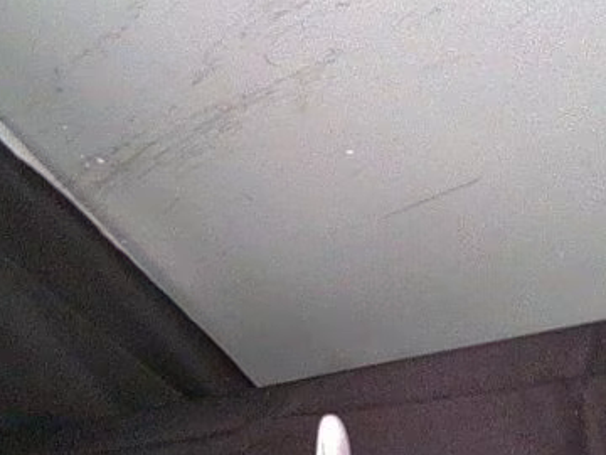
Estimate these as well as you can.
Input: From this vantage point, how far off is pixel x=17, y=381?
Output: 928 mm.
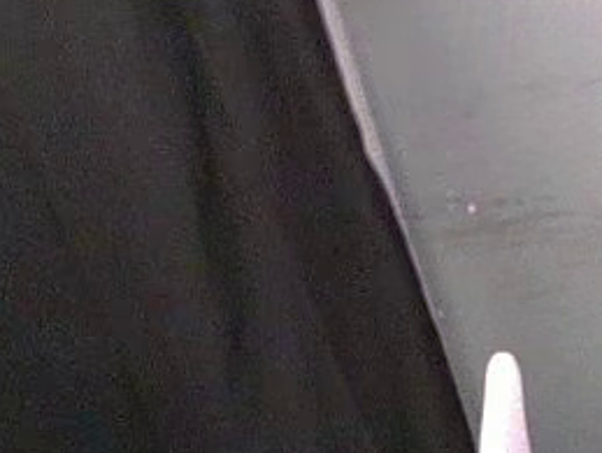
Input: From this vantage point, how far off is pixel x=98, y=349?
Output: 936 mm.
